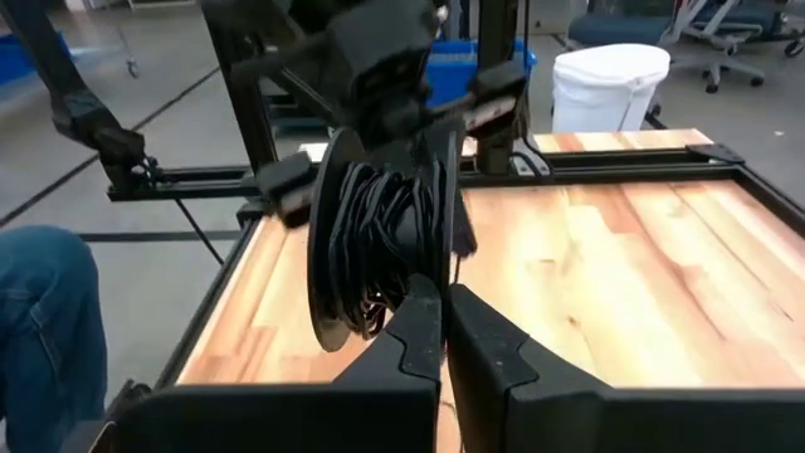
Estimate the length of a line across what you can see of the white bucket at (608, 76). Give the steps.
Physical span ~ 37.4 cm
Edges: (554, 88), (654, 88)
Span in pixels = 654 - 554 = 100 px
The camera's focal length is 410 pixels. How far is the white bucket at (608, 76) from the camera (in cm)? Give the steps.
Depth = focal length * physical span / span in pixels = 410 * 37.4 / 100 = 153.3 cm
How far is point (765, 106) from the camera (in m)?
2.622
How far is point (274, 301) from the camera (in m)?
0.475
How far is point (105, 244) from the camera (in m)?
1.877
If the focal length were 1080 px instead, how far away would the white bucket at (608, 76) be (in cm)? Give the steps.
Depth = focal length * physical span / span in pixels = 1080 * 37.4 / 100 = 403.9 cm
